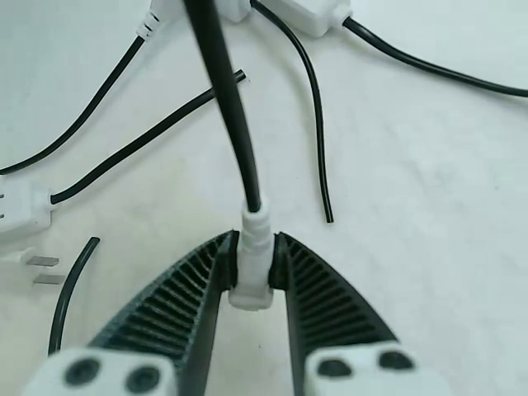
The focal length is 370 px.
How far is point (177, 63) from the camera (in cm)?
22.5
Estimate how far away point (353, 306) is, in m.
0.097
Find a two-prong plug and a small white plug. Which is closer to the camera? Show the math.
Two-prong plug: at (11, 271), depth ≈ 19.7 cm
Small white plug: at (251, 272), depth ≈ 12.7 cm
Compare the depths: 12.7 < 19.7
Answer: small white plug
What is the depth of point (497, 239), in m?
0.161
